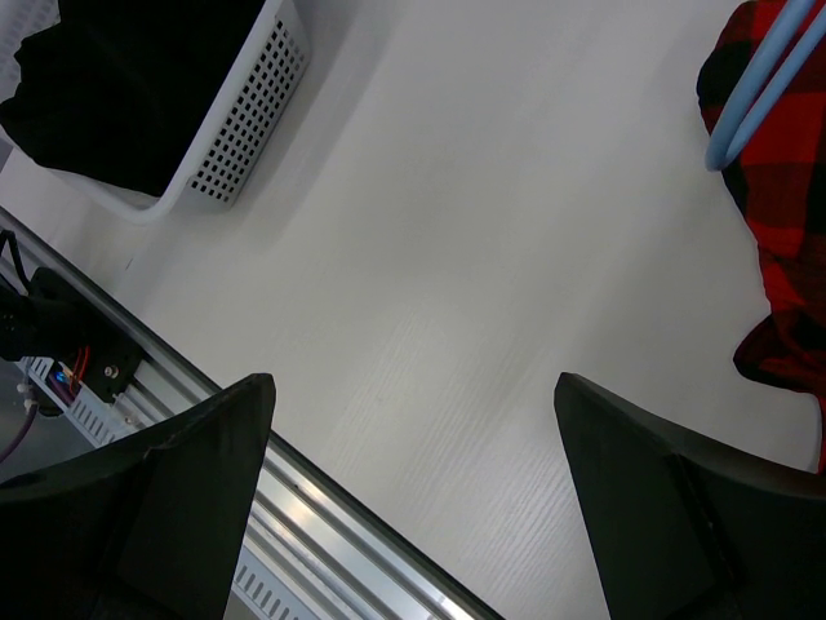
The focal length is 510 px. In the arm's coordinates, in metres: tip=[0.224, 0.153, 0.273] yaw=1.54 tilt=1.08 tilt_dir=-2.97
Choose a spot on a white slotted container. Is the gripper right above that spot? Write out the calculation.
White slotted container: pixel (245, 113)
Going straight down, the gripper lands at: (531, 394)
Error right in the image ~ -0.231 m
Error up in the image ~ 0.248 m
Image right, in the arm's axes = (cos(yaw), sin(yaw)) = (cos(1.54), sin(1.54)) = (0.031, 1.000)
Image up, in the arm's axes = (-sin(yaw), cos(yaw)) = (-1.000, 0.031)
Move = error right * image right + error up * image up = -0.231 * (0.031, 1.000) + 0.248 * (-1.000, 0.031) = (-0.255, -0.223) m
Target = tip + move = (0.224, 0.153) + (-0.255, -0.223) = (-0.031, -0.070) m
Length of the move = sqrt((-0.255)**2 + (-0.223)**2) = 0.339 m
Lined up (within 0.02 m)? 0.339 >= 0.02, so no
